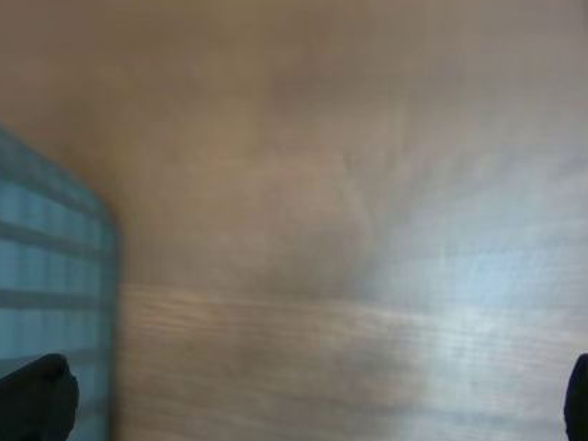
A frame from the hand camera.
Between the surface at (325, 73) and the surface at (88, 251), what's closest to the camera? Answer in a sentence.
Between the surface at (88, 251) and the surface at (325, 73), the nearer to the camera turns out to be the surface at (88, 251).
What is the depth value of the surface at (573, 141) in mm? Roughly is fine. Answer in a sentence.
The depth of the surface at (573, 141) is 350mm.
Distance from camera to the surface at (155, 424): does it exceed 200mm?
yes
Length of the straight line joining the surface at (496, 426) and the surface at (88, 251) in mm? Roughly is fine. Answer in a sentence.
The distance from the surface at (496, 426) to the surface at (88, 251) is 318mm.
